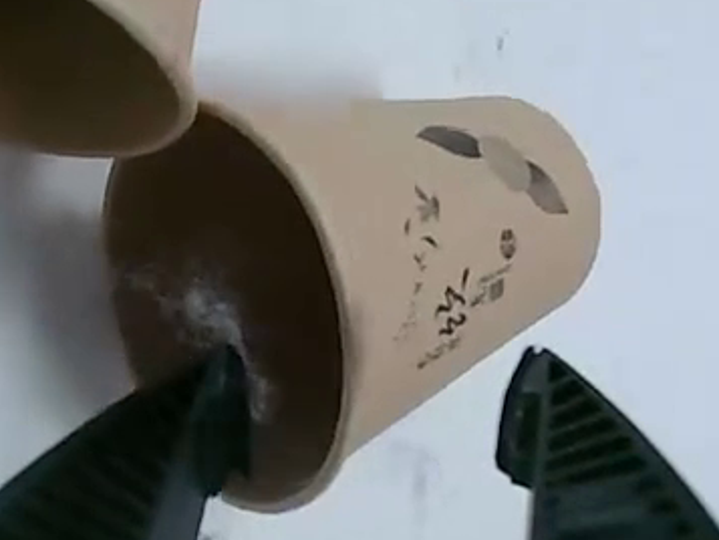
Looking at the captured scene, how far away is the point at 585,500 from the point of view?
97 mm

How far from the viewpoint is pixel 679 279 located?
0.293 m

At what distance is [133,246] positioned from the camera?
0.156 meters

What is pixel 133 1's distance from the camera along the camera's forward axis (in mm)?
110

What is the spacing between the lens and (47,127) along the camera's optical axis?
15.2 centimetres

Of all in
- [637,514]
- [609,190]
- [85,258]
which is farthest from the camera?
[609,190]

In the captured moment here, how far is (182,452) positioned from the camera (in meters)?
0.108

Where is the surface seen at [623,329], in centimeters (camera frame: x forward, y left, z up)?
(28.0, -7.9, -1.8)

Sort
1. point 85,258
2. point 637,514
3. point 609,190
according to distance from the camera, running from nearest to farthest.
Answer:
point 637,514 < point 85,258 < point 609,190

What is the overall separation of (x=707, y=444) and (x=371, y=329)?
0.217 metres

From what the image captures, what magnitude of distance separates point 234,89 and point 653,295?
15.3 centimetres

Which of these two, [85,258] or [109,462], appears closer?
[109,462]

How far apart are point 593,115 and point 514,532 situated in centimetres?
12.1

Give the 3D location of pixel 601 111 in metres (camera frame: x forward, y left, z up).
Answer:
(0.269, -0.071, 0.046)

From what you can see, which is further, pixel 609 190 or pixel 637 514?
pixel 609 190

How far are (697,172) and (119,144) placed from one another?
0.688 ft

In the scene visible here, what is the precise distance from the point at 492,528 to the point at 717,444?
0.319ft

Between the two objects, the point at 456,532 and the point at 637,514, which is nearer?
the point at 637,514

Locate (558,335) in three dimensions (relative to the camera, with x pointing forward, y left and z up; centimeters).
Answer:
(26.5, -5.7, -1.9)

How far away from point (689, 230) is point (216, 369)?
0.213 metres

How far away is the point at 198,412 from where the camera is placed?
115 mm

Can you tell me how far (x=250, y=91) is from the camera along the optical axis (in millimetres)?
207

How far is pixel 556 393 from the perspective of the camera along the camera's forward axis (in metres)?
0.115
